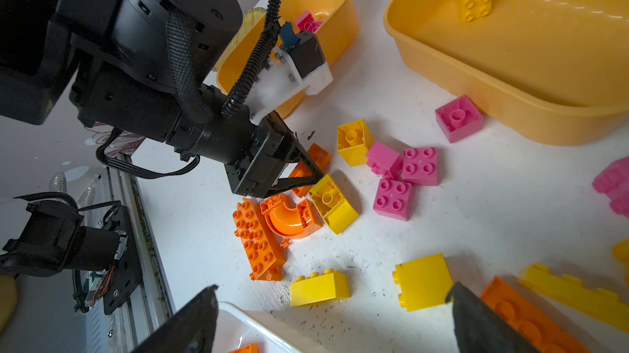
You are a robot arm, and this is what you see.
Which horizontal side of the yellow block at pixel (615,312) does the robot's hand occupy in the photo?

Left.

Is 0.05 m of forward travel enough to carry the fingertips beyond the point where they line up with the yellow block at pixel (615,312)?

Yep.

